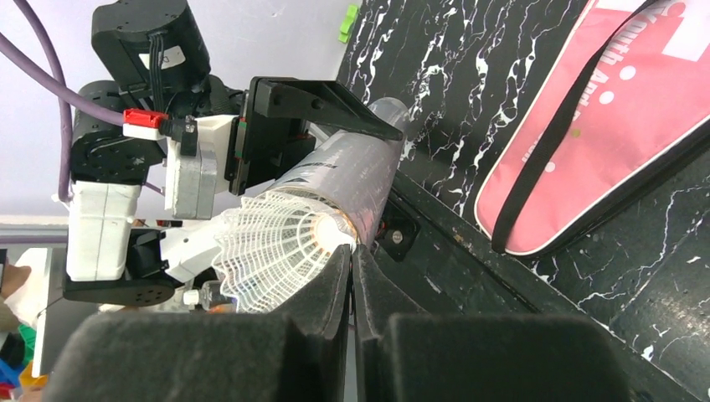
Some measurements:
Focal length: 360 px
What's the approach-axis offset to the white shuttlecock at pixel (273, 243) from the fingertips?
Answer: 0.8 in
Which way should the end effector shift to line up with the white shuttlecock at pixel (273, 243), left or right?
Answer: left
